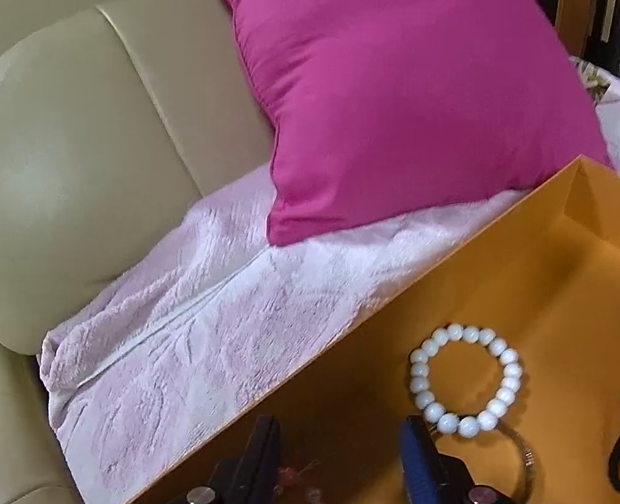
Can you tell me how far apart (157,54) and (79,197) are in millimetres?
136

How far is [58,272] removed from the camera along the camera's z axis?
25.8 centimetres

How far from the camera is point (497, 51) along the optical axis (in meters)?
0.24

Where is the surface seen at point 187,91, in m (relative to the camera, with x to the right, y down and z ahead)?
(-0.103, -0.140, 0.287)

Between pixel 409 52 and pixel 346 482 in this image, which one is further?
pixel 409 52

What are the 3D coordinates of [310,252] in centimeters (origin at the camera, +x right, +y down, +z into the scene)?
(0.0, 0.0, 27.0)

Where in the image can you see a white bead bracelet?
(465,380)

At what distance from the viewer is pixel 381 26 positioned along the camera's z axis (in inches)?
8.84

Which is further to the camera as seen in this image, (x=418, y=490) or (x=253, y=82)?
(x=253, y=82)

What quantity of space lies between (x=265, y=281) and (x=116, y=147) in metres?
0.17

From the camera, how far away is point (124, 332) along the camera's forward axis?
0.811 feet

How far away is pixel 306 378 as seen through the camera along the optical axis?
0.14 metres

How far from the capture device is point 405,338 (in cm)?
17.6

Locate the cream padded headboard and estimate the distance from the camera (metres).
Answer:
(51, 155), 0.248 metres

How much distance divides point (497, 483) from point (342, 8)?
0.985 ft

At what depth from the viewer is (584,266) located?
226 millimetres

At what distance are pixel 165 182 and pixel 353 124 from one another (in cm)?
15.4

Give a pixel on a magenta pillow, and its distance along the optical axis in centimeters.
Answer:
(399, 63), 22.5 centimeters

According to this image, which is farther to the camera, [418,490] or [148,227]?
[148,227]

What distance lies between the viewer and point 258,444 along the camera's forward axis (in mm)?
89
